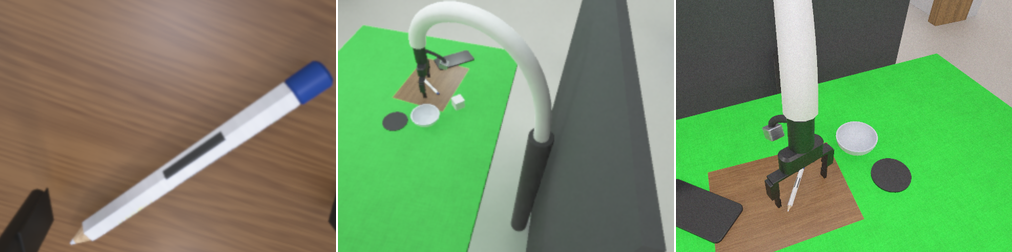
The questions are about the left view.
the pencil seen at x=210, y=148 range from camera: 10.1 cm
pixel x=125, y=238 range from camera: 12.7 cm
pixel x=123, y=180 range from camera: 11.7 cm
pixel x=70, y=193 range from camera: 11.9 cm
